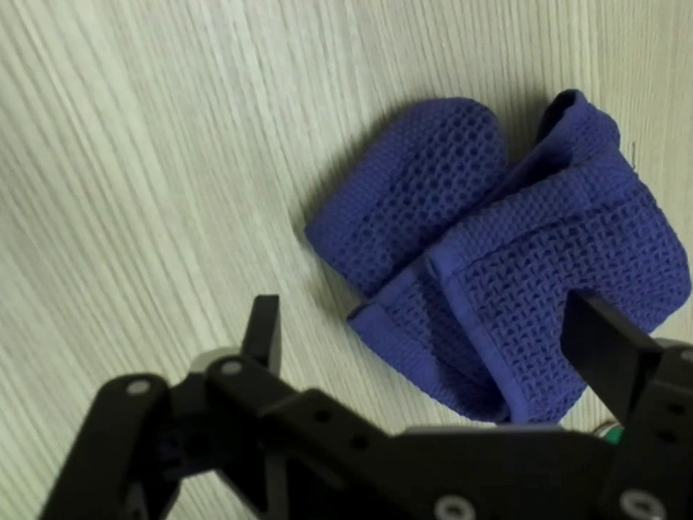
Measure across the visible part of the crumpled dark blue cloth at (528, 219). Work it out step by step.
True size ~ 15.5 cm
Edge pixels: (382, 358), (619, 135)
Size in pixels = sqrt((619 - 382)**2 + (358 - 135)**2) = 325 px
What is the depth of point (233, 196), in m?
0.203
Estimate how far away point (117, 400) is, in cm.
10.2
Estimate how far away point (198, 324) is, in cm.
21.1
